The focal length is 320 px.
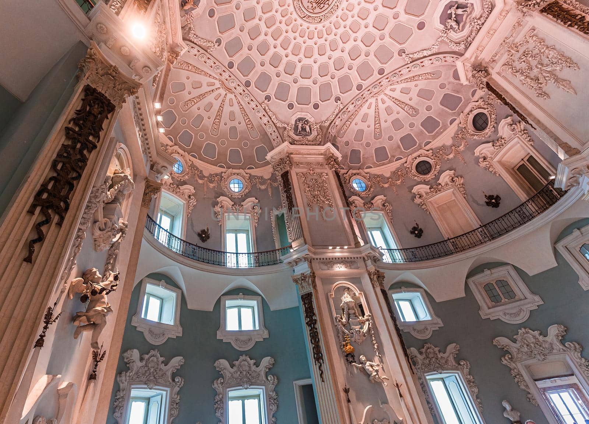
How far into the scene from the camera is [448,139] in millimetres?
15719

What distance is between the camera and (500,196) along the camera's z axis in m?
13.6

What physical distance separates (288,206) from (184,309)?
5.36 m

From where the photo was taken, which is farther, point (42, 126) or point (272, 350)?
point (272, 350)

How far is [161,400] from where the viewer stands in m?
9.09

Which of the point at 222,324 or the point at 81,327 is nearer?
the point at 81,327

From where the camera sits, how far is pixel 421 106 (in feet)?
52.2

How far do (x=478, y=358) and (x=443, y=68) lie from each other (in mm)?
12275

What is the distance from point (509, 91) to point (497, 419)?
1081 centimetres

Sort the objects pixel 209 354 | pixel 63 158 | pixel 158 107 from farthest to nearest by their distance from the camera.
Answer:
pixel 209 354
pixel 158 107
pixel 63 158

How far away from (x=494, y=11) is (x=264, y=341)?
1381 cm

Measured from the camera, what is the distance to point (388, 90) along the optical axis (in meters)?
15.8

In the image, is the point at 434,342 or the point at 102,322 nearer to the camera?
the point at 102,322

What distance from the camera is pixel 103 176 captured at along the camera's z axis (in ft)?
15.1

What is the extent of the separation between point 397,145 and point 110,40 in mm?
14387

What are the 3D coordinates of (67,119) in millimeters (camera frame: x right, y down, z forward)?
(-3051, -1245, 4262)

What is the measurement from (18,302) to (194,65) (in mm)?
12413

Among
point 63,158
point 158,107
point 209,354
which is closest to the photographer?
point 63,158

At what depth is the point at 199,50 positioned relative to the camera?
1279 centimetres

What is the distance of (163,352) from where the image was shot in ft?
31.9

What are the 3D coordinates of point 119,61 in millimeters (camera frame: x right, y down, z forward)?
(-2968, -2568, 5387)

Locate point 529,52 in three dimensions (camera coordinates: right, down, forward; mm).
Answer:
(7287, -4940, 9812)

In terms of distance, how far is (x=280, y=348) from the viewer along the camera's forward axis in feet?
36.8
